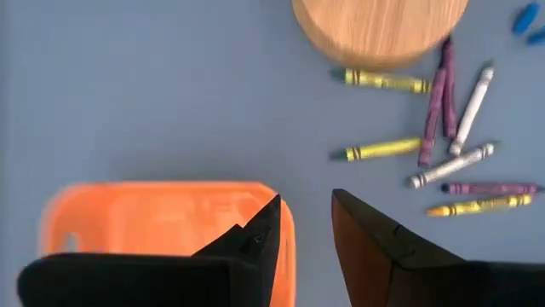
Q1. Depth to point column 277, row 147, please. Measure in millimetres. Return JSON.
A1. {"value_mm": 236}

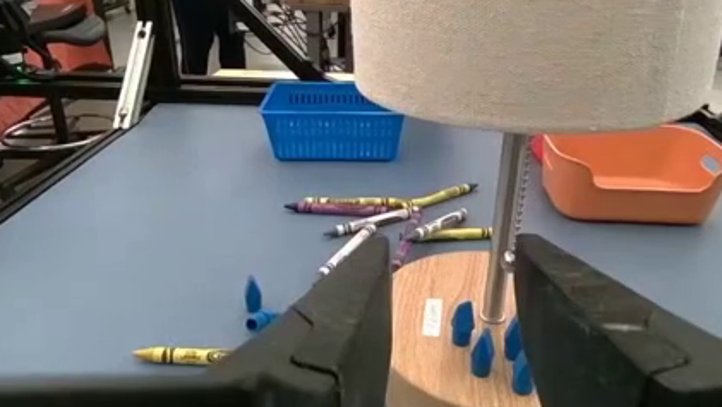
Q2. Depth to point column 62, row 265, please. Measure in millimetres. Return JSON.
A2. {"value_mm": 421}

